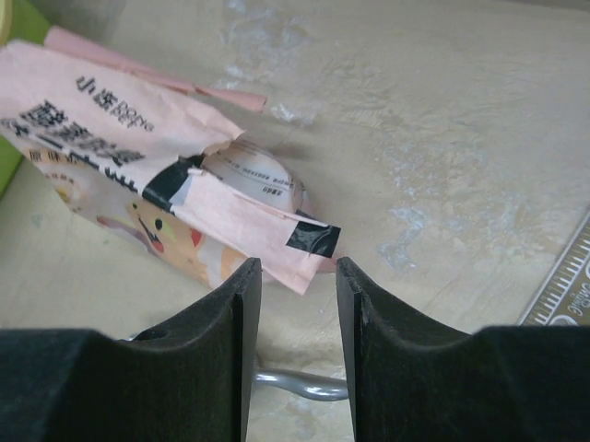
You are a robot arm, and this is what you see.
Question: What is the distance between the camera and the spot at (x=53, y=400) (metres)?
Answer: Approx. 0.031 metres.

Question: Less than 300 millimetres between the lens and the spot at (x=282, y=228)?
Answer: Yes.

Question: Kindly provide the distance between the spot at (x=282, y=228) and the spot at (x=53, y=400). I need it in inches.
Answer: Approx. 6.6 inches.

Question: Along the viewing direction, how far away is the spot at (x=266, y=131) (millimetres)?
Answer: Approx. 364 millimetres.

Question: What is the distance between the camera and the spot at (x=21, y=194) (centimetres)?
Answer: Approx. 43.9 centimetres.

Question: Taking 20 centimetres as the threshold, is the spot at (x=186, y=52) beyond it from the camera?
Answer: Yes.

